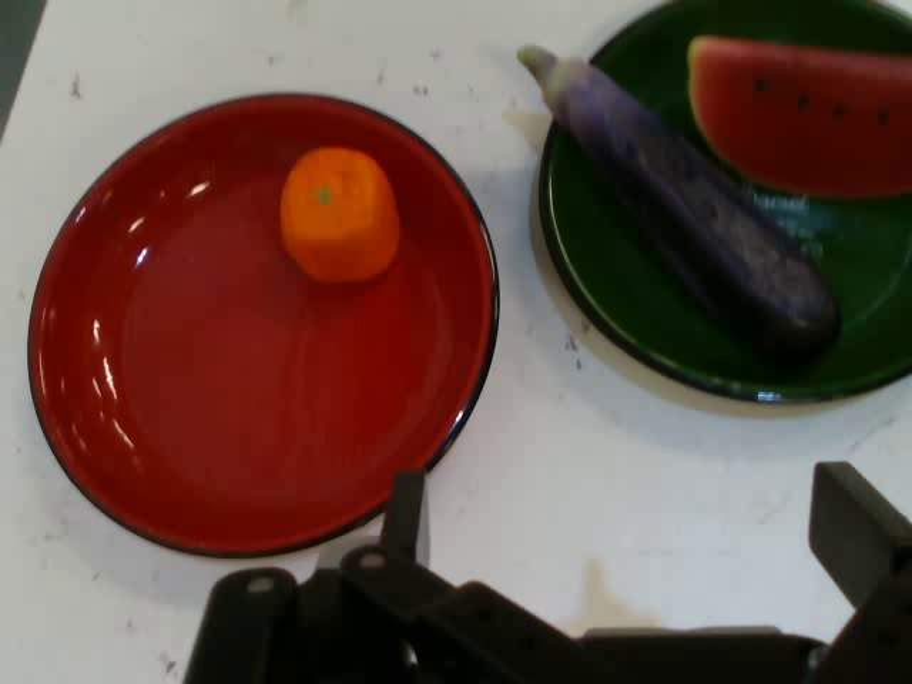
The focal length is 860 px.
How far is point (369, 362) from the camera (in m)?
0.457
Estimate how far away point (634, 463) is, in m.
0.424
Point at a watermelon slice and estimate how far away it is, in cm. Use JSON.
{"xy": [805, 120], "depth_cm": 40.9}
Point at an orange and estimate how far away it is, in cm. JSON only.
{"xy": [339, 214], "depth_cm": 43.0}
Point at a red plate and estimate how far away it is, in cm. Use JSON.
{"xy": [235, 405], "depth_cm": 46.0}
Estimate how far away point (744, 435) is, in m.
0.422
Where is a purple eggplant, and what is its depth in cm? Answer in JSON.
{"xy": [727, 250], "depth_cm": 40.3}
